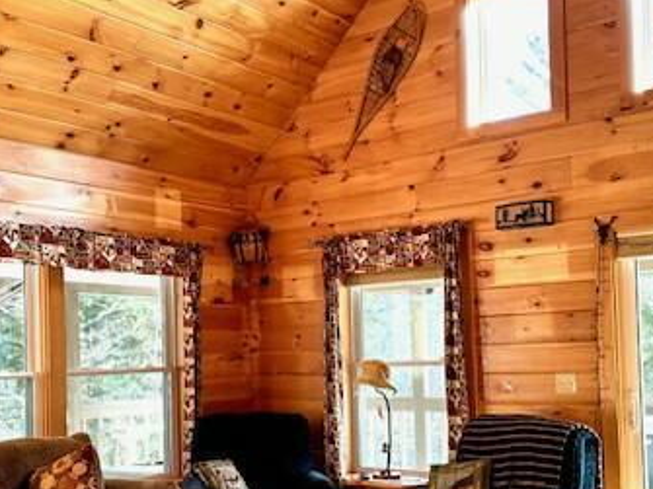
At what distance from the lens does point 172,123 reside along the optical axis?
18.1 feet

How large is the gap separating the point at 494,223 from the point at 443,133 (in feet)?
2.18

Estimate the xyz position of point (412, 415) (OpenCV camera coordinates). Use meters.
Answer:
(0.54, 1.08, 5.43)

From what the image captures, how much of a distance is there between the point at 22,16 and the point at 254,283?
247 cm

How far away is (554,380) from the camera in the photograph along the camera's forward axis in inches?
187

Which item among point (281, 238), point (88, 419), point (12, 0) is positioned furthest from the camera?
point (281, 238)

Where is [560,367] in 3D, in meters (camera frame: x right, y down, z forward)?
(1.28, 0.67, 4.74)

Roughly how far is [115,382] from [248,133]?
189 centimetres

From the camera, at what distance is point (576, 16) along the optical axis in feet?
16.1

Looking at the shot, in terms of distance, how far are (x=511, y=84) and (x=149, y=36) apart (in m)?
2.09

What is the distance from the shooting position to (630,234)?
4.59m

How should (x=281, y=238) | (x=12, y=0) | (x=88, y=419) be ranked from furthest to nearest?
(x=281, y=238) > (x=88, y=419) > (x=12, y=0)

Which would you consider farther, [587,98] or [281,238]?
[281,238]

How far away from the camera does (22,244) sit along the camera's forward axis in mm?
4726

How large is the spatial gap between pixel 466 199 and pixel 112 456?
2.64m

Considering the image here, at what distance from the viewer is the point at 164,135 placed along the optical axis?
18.2 ft

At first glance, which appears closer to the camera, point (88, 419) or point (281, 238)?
point (88, 419)

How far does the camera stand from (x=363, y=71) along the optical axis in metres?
5.75

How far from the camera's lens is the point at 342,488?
5.18m

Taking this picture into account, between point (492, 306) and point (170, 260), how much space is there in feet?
6.67

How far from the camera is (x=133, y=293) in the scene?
5526 mm

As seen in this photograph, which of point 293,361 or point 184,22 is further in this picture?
point 293,361

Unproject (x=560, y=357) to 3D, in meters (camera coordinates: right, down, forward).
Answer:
(1.28, 0.62, 4.74)
